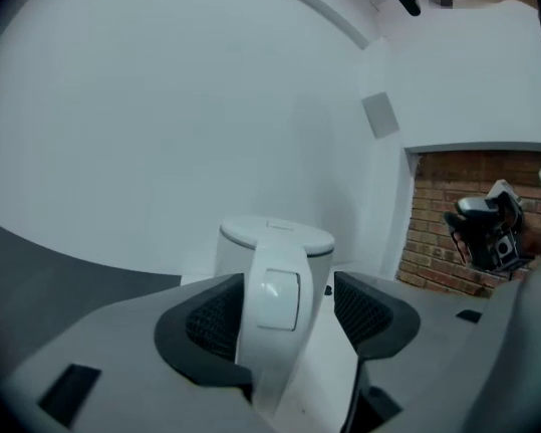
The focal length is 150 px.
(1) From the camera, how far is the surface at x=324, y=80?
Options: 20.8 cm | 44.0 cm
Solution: 44.0 cm
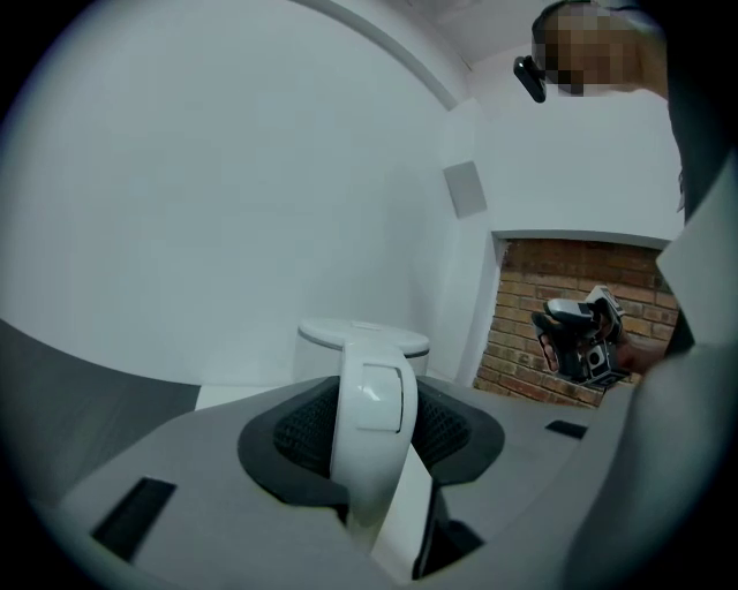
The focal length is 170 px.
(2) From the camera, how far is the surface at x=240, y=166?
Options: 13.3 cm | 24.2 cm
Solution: 24.2 cm
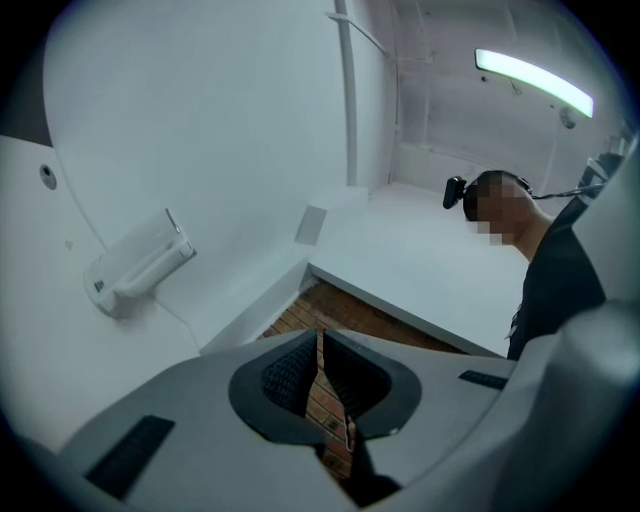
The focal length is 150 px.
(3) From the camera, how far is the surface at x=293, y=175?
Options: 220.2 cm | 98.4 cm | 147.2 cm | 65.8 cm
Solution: 65.8 cm
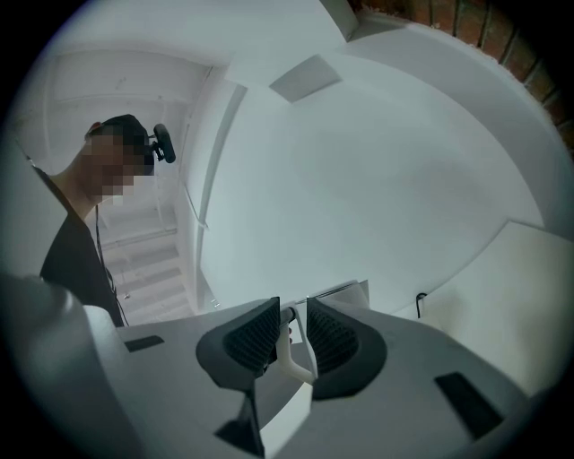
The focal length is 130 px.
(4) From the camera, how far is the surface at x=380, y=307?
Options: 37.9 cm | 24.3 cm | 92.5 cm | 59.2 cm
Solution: 37.9 cm
